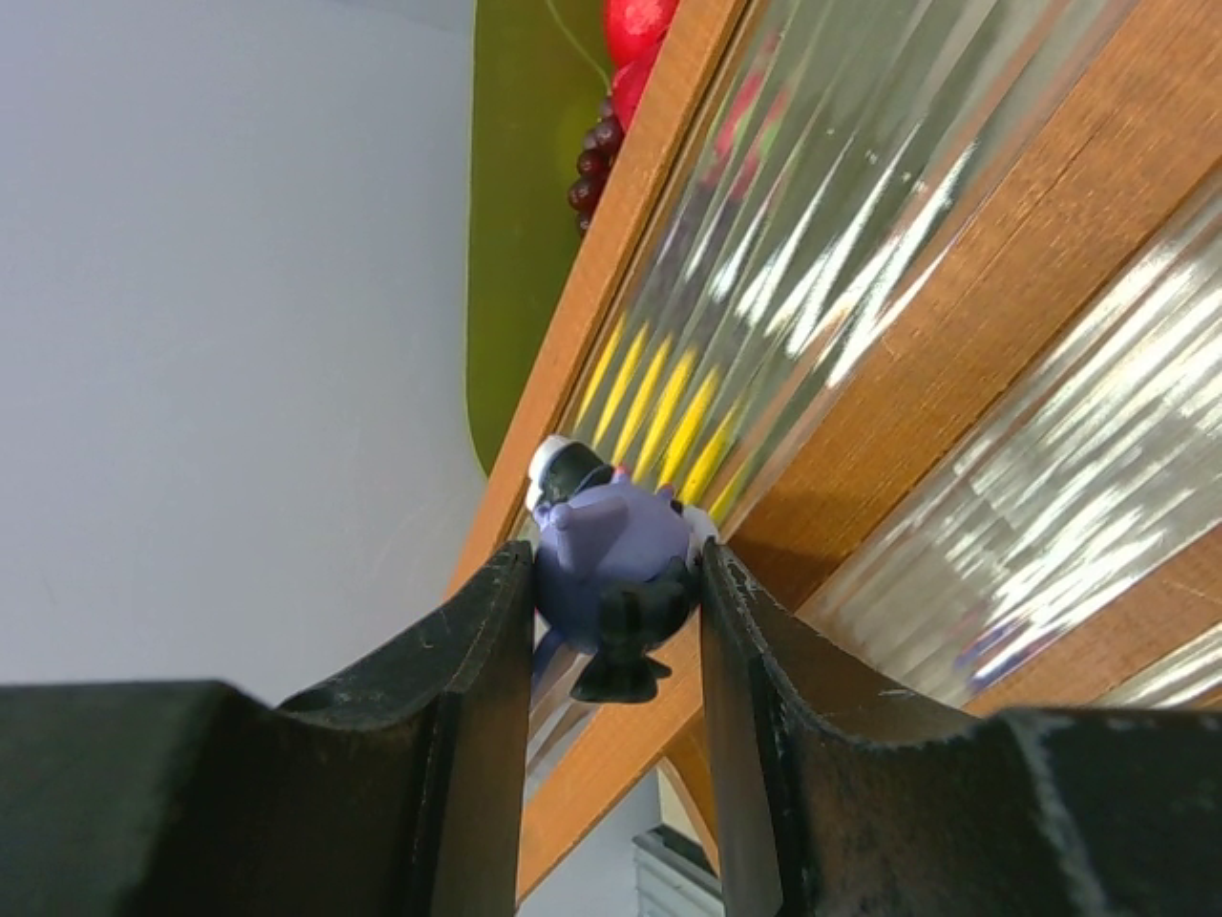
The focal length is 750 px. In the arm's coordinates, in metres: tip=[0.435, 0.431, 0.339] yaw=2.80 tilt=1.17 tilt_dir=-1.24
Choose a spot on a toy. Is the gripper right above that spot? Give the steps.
Toy: pixel (617, 558)
Spot straight below the gripper: (1039, 505)
Error right in the image ≈ 0.017 m (as if seen from straight overhead; perspective puts the point's pixel left of the landing spot)
Error up in the image ≈ 0.004 m
Image right, in the arm's axes = (cos(yaw), sin(yaw)) = (cos(2.80), sin(2.80)) = (-0.942, 0.335)
Image up, in the arm's axes = (-sin(yaw), cos(yaw)) = (-0.335, -0.942)
Move = error right × image right + error up × image up = 0.017 × (-0.942, 0.335) + 0.004 × (-0.335, -0.942) = (-0.017, 0.002) m
Target = tip + move = (0.435, 0.431) + (-0.017, 0.002) = (0.418, 0.433) m
Distance to move = √((-0.017)² + 0.002²) = 0.017 m
Lined up (within 0.02 m)? 0.017 < 0.02, so yes
